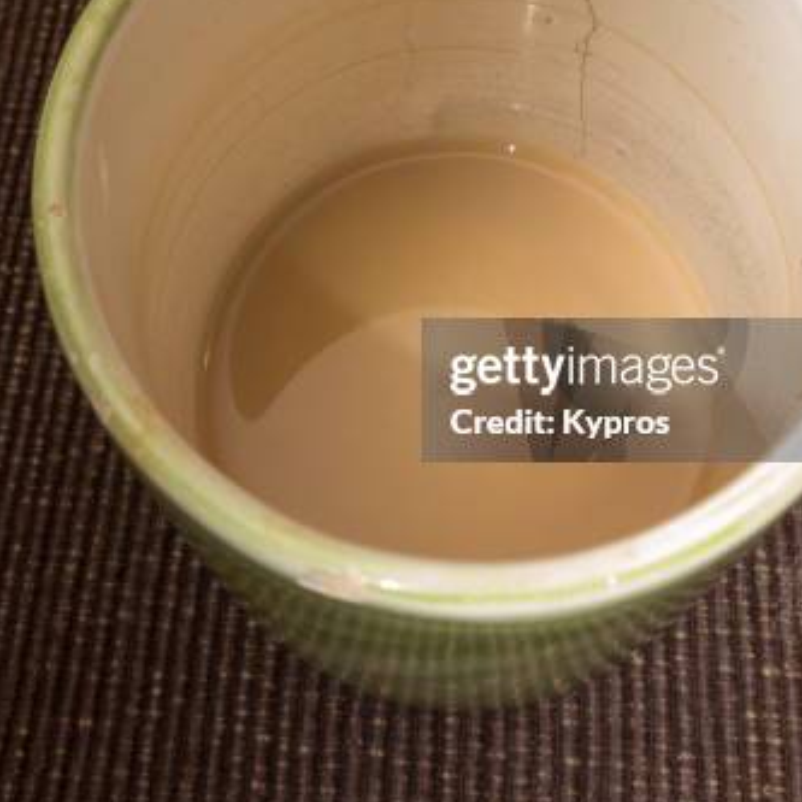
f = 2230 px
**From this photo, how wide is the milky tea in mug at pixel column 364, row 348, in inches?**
2.7 inches or so.

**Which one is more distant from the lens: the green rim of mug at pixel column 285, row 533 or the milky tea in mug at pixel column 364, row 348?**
The milky tea in mug is the farther one.

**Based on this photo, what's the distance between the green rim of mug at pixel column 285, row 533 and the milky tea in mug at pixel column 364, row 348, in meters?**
That's roughly 0.077 meters.

